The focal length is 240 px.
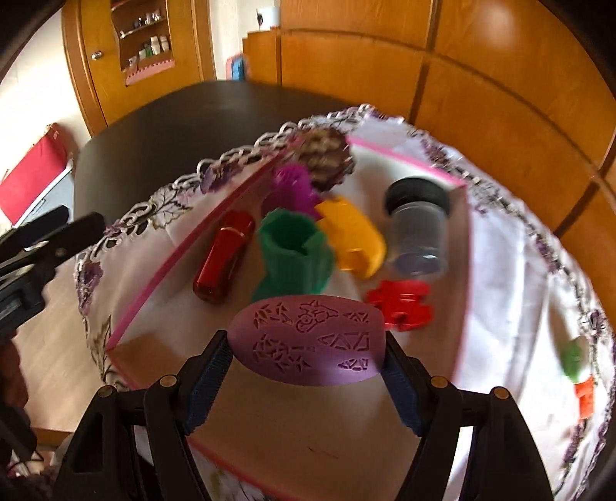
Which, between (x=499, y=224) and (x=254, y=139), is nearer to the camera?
(x=499, y=224)

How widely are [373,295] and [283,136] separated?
0.853ft

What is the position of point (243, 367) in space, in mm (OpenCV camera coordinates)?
(-37, 61, 134)

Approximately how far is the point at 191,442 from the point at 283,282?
117 mm

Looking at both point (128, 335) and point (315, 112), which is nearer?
point (128, 335)

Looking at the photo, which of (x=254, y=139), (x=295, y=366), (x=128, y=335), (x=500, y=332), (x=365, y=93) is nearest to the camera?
(x=295, y=366)

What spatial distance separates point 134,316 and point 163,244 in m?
0.084

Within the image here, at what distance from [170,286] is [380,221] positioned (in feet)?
0.591

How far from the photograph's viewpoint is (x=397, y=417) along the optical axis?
0.117 m

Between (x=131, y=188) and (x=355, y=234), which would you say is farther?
(x=131, y=188)

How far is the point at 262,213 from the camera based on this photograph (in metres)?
0.202

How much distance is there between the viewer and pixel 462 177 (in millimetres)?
266

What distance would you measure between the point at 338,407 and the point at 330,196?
0.581 feet

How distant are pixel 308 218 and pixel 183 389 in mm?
98

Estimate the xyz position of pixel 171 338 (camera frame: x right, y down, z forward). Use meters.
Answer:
(-0.091, 0.048, 0.140)

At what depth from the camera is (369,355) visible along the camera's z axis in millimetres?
98

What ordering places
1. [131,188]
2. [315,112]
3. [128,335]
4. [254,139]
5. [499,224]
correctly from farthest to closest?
1. [315,112]
2. [254,139]
3. [131,188]
4. [499,224]
5. [128,335]

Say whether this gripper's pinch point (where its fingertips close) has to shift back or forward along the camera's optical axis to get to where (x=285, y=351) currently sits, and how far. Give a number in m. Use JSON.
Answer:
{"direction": "back", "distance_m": 0.029}

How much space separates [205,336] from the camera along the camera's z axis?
0.470ft

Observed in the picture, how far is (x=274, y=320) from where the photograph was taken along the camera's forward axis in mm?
107

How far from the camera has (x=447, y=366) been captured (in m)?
0.114

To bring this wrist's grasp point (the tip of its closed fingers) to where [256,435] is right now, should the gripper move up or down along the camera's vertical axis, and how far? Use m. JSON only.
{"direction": "down", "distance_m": 0.060}

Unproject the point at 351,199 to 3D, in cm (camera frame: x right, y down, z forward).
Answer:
(4.5, -6.7, 21.6)

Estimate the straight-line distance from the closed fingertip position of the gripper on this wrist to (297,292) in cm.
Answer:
2.4

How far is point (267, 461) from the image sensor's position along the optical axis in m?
0.102

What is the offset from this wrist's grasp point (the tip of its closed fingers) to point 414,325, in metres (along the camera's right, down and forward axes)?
(0.071, 0.000, 0.009)

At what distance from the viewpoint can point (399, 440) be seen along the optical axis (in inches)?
4.24
